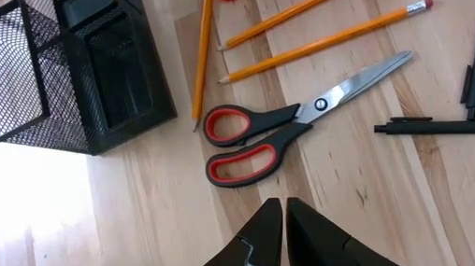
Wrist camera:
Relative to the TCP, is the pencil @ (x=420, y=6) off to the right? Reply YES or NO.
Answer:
YES
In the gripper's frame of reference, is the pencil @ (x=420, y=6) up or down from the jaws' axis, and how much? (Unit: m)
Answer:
Up 0.090 m
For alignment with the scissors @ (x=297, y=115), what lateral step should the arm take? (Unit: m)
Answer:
Right 0.020 m
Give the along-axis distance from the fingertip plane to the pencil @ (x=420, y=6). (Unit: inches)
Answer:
6.6 in
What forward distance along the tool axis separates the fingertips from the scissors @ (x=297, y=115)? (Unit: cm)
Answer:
15.7 cm
